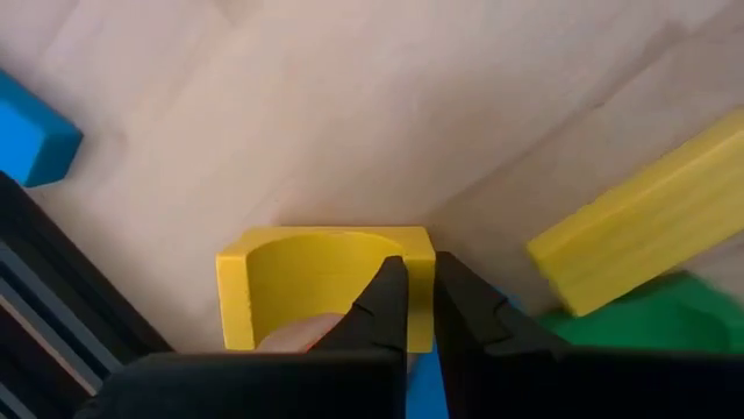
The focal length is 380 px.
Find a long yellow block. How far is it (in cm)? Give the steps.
Pixel: (670, 213)
Edge pixels: (634, 177), (685, 259)
Apparent size = √((685 − 634)² + (259 − 177)²) = 97 px
Physical size ≈ 2.6 cm
Depth = focal length × physical size / apparent size = 380 × 2.6 / 97 = 10.2 cm
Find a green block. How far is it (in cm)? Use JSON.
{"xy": [675, 314], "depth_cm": 10.3}
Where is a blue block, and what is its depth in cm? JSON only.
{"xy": [40, 139], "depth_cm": 12.7}
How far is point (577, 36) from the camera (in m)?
0.107
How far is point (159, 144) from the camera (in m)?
0.134
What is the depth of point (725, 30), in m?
0.102
